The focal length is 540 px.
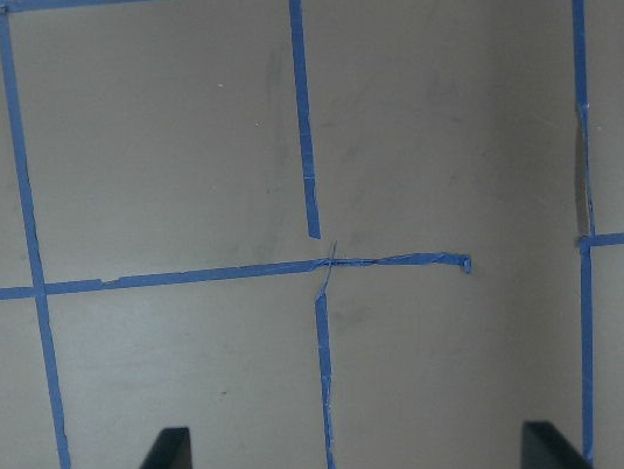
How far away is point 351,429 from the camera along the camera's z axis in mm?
495

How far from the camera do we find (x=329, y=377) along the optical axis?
1.602 feet

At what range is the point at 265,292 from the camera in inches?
18.80

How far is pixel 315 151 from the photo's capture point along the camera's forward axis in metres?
0.463

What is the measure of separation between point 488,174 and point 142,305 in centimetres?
32.2

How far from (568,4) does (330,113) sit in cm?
21.7

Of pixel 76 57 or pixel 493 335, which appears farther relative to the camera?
pixel 493 335

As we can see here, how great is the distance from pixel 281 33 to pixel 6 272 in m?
0.314

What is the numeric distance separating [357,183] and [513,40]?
6.94 inches

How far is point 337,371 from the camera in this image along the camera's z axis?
488 mm

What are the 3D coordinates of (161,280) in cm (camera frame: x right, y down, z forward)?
(-13.2, 4.0, 47.5)

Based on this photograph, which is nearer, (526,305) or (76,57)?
(76,57)

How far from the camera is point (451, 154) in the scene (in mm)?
465

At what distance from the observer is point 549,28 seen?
454 millimetres

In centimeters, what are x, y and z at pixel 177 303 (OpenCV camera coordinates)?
(-11.8, 6.1, 47.7)

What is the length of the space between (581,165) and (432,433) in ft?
0.898

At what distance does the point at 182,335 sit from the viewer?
481 mm

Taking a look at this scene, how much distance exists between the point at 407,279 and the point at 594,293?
168mm

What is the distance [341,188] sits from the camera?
1.534 feet

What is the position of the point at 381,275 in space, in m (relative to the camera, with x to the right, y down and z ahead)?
(0.062, 0.037, 0.478)
